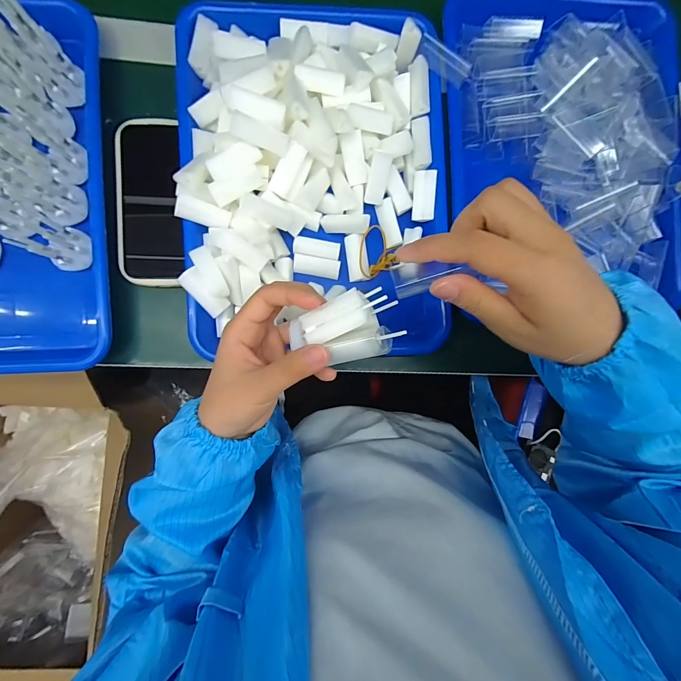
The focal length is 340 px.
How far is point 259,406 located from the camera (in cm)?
24.1

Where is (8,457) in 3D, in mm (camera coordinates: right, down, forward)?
(-639, 226, 655)

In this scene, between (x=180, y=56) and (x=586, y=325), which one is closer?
(x=586, y=325)

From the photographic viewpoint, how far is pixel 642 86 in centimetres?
34.6

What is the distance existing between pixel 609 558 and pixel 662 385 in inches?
4.60

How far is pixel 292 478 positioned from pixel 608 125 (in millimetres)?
448

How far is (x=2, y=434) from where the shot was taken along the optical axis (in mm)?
711

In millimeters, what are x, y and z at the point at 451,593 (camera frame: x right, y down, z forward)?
(66, 150, 198)

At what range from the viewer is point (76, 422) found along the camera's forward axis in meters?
0.68

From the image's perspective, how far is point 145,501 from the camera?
261 millimetres

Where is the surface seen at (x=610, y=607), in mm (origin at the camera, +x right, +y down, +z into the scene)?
(146, 145, 180)

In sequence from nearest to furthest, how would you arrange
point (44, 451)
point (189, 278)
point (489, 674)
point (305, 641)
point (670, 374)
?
point (489, 674) < point (305, 641) < point (670, 374) < point (189, 278) < point (44, 451)

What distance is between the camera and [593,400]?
0.23 metres

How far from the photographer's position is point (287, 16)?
33.2 cm

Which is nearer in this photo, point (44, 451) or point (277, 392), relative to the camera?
point (277, 392)

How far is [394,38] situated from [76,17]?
0.28 metres

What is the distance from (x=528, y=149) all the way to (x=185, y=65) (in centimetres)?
34.2

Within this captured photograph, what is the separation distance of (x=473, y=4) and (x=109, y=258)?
421mm

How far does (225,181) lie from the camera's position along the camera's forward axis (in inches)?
11.95

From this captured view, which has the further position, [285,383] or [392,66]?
[392,66]

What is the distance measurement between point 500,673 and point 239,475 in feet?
0.63

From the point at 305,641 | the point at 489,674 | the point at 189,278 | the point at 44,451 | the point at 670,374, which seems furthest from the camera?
the point at 44,451

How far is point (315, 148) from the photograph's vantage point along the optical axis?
317 mm
